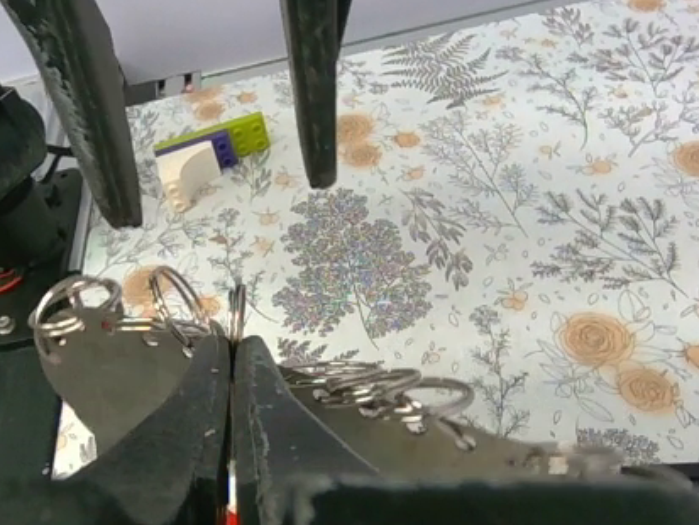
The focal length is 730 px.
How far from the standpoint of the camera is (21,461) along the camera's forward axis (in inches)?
17.09

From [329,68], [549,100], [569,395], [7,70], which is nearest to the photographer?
[329,68]

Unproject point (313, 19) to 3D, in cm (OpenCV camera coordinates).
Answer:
(-0.7, -4.7, 14.3)

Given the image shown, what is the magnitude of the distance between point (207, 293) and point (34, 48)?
0.388 m

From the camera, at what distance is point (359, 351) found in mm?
467

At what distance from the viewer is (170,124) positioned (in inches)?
26.76

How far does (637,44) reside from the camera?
2.158 feet

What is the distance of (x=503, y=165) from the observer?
22.51 inches

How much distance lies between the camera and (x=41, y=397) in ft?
1.534

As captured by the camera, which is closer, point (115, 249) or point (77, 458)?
point (77, 458)

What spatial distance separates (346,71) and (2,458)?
45.3 centimetres

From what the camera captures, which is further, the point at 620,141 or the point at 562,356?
the point at 620,141

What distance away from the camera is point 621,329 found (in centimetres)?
45.7

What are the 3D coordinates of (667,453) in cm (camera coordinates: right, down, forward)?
(16.0, 9.7, 40.1)

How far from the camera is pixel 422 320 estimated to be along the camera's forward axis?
0.479 m

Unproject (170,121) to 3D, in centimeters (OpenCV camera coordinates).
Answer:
(-17.2, -13.5, 68.3)

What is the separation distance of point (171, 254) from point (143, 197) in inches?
3.31

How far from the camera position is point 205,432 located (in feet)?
0.297

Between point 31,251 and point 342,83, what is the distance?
0.318 meters

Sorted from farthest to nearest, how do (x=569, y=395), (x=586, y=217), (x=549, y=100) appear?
1. (x=549, y=100)
2. (x=586, y=217)
3. (x=569, y=395)

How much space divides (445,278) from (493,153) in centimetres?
13.4

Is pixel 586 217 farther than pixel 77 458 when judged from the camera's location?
Yes

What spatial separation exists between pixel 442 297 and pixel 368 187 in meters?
0.126
